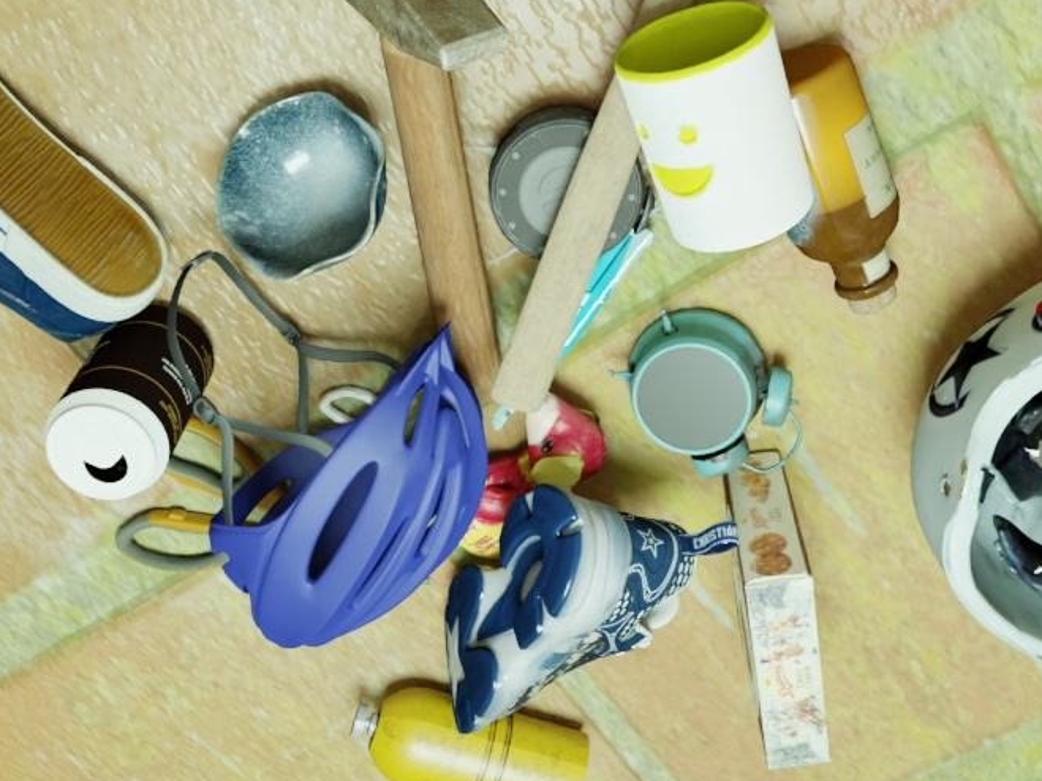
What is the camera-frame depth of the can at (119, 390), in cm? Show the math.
Opposite edges: (167, 308), (79, 494)
Real size across the view ≈ 12.4 cm
Size in the image = √((167 − 79)² + (494 − 308)²) = 206 px
Focal length ≈ 1450 px
Depth = focal length × real size / size in the image = 1450 × 12.4 / 206 = 87.3 cm
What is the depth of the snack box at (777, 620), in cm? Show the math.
Opposite edges: (757, 472), (793, 767)
Real size across the view ≈ 19.0 cm
Size in the image = √((793 − 757)² + (767 − 472)²) = 297 px
Depth = focal length × real size / size in the image = 1450 × 19.0 / 297 = 92.8 cm
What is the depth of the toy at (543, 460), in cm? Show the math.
Opposite edges: (458, 547), (599, 427)
Real size across the view ≈ 12.0 cm
Size in the image = √((599 − 458)² + (547 − 427)²) = 185 px
Depth = focal length × real size / size in the image = 1450 × 12.0 / 185 = 94.1 cm
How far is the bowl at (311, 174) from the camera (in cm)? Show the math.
Opposite edges: (299, 93), (299, 277)
Real size across the view ≈ 10.7 cm
Size in the image = 277 − 93 = 184 px
Depth = focal length × real size / size in the image = 1450 × 10.7 / 184 = 84.3 cm
